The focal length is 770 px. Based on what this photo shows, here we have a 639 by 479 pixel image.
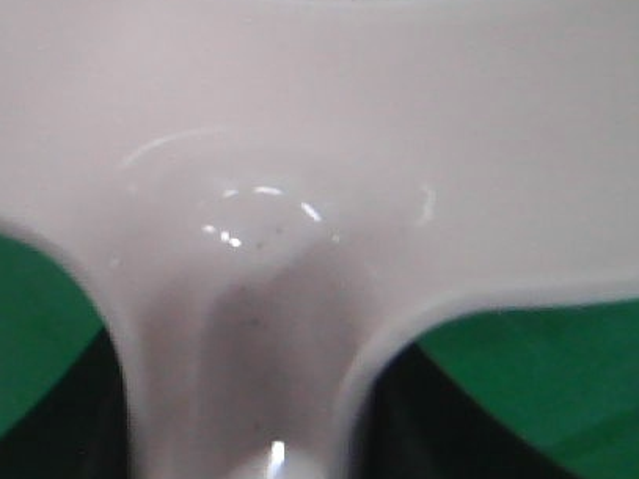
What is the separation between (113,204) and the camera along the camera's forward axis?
108 millimetres

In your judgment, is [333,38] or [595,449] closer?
[333,38]

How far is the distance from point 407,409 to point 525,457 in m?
0.013

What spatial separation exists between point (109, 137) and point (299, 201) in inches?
1.17

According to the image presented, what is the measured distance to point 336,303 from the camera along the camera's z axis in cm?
10.3

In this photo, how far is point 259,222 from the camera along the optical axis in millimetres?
109

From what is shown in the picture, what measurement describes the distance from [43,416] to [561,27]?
0.092 m

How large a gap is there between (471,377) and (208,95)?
0.127 m

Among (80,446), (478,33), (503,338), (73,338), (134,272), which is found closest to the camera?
(80,446)

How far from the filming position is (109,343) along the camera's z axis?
97mm

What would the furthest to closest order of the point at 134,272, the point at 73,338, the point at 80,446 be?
the point at 73,338, the point at 134,272, the point at 80,446

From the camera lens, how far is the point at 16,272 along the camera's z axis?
0.219m

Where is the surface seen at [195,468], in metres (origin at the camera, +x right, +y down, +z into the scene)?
(-0.012, 0.021, 0.075)

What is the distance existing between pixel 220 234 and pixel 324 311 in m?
0.018

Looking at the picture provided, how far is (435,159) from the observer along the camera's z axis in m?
0.114

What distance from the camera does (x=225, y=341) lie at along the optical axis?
0.330 ft

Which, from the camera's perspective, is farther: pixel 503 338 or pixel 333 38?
pixel 503 338

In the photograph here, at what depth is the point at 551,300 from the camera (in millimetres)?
192

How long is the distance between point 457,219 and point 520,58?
2.9 centimetres

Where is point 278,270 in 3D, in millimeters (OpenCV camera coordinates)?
(-5, 4, 105)

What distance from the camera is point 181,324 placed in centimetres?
10.4

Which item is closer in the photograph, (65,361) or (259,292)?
(259,292)

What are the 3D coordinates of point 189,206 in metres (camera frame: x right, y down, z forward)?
(-0.019, -0.005, 0.111)
